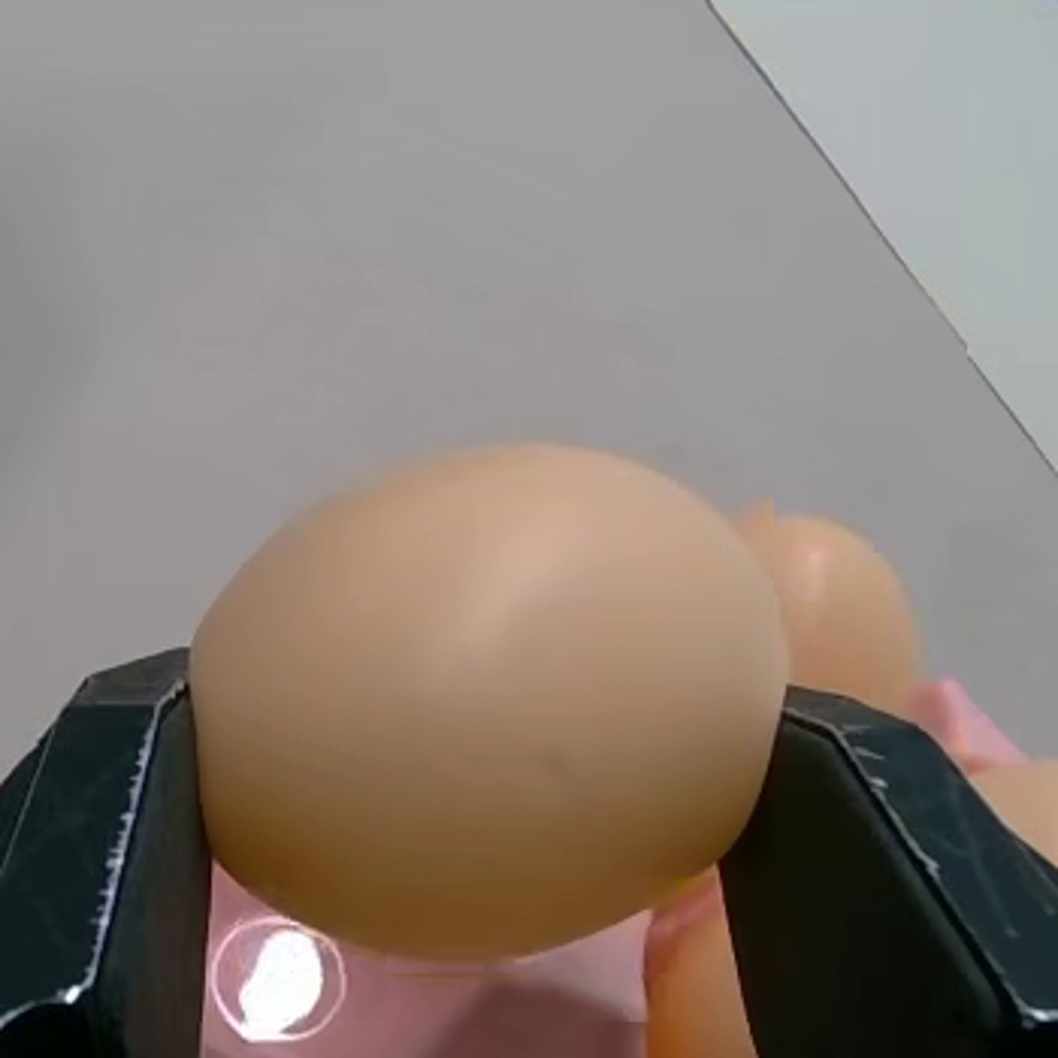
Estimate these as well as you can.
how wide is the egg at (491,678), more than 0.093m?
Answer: no
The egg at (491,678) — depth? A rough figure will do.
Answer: 0.08m
